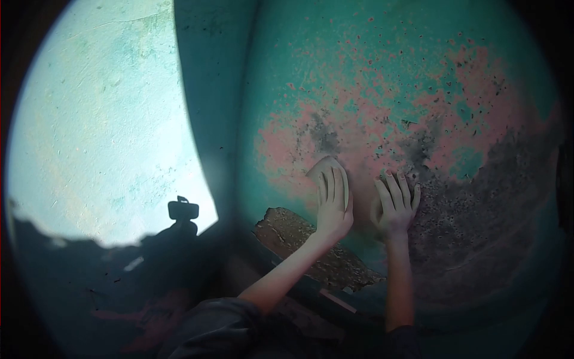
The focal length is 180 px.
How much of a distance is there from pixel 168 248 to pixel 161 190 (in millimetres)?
251

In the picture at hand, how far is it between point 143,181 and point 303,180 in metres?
0.38

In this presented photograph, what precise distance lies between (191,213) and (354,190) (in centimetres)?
47.7

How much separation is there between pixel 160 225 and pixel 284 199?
15.02 inches

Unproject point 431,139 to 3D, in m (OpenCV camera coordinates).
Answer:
(0.237, -0.077, 0.235)

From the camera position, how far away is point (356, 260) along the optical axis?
590 millimetres

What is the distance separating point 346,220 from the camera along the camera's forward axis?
381mm

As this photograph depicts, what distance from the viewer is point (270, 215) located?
0.73 m

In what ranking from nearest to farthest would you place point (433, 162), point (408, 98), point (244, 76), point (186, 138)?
point (408, 98) → point (433, 162) → point (186, 138) → point (244, 76)

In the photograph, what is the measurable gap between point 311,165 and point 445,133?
0.999 feet

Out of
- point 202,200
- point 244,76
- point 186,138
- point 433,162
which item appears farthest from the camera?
point 202,200

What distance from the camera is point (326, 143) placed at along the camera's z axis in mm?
379

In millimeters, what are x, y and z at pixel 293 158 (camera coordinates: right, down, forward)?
(9, -69, 462)

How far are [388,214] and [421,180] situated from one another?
0.318ft

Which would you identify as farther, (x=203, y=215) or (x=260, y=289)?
(x=203, y=215)

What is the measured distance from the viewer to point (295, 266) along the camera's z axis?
13.19 inches

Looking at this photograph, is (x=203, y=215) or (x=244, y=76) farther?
(x=203, y=215)

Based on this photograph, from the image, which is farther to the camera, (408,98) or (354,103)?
(354,103)

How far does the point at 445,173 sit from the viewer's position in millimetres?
247

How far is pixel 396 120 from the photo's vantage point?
25.9 centimetres

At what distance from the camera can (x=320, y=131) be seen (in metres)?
0.37

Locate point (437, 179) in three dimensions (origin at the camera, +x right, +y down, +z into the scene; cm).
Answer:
(27.6, -1.1, 26.5)

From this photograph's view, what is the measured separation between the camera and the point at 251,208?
0.79m
